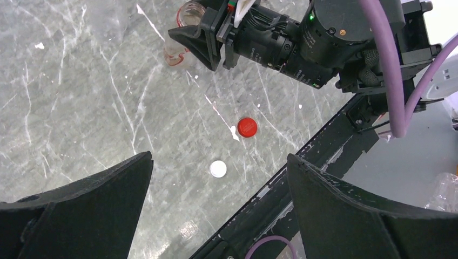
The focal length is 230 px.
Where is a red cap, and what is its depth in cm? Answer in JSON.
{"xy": [247, 127], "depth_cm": 47.0}
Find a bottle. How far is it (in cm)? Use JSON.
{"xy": [180, 59], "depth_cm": 41.0}
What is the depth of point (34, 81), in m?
0.365
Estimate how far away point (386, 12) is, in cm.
16.8
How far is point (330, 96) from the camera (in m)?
0.571
